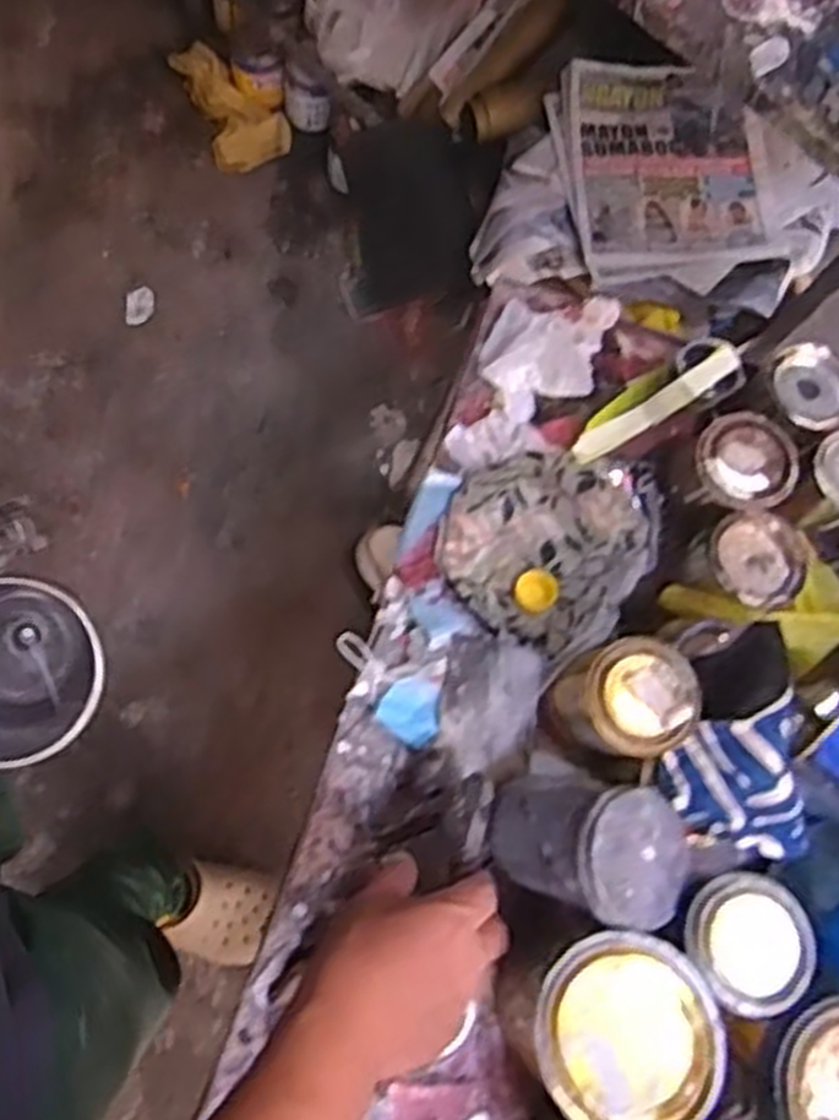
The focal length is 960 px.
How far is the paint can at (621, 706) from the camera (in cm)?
66.7
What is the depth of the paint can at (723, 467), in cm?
76.0
